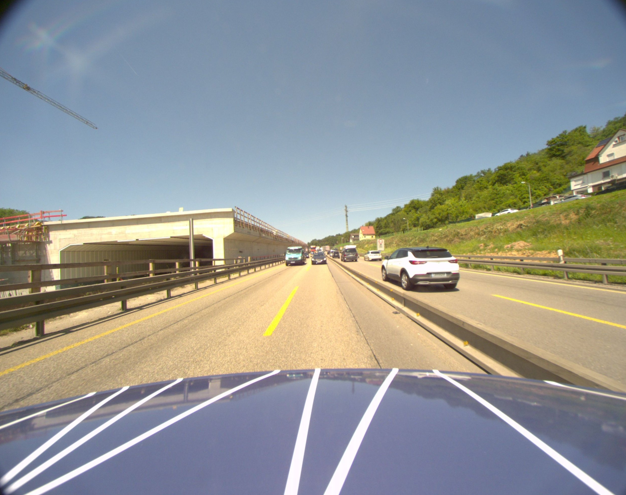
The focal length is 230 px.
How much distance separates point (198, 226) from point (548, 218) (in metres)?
44.6

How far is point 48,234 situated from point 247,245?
19.7 m

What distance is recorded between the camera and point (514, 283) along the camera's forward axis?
9.53 metres

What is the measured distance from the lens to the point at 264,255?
40.0m

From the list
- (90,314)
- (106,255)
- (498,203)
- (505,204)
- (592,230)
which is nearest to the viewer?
(90,314)

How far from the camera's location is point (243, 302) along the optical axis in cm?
805

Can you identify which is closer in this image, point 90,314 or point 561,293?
point 90,314

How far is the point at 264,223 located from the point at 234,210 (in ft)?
39.9

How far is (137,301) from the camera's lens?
688cm

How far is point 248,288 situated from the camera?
11386 mm

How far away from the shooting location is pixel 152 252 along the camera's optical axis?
3693 cm

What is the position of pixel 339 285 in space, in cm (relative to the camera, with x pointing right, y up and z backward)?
(127, -184, -1090)

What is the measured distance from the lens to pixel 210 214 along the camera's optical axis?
2391 cm

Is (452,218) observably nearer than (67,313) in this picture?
No

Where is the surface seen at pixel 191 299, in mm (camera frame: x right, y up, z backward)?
(-4721, -2018, -8985)

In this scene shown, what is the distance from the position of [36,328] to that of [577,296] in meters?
13.6

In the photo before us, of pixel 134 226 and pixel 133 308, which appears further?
pixel 134 226

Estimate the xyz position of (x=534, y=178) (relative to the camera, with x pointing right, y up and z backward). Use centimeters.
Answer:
(6308, 1949, -6440)

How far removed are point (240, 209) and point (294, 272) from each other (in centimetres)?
1115

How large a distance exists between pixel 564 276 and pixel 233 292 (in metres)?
13.9

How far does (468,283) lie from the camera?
6.23 meters

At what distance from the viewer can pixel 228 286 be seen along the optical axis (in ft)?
40.2

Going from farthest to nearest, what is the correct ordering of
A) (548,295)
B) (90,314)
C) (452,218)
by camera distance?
(452,218) → (548,295) → (90,314)
